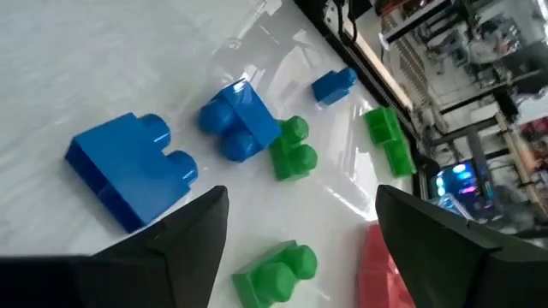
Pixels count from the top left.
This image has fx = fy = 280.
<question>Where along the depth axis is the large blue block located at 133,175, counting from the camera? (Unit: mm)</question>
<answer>166 millimeters</answer>
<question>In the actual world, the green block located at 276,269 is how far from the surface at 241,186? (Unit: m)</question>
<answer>0.083 meters</answer>
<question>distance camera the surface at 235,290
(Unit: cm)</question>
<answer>22.0 centimeters</answer>
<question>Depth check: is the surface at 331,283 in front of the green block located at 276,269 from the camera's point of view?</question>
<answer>no</answer>
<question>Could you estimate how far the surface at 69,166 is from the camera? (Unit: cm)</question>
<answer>17.3 centimeters</answer>
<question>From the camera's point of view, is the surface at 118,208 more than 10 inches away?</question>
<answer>no</answer>
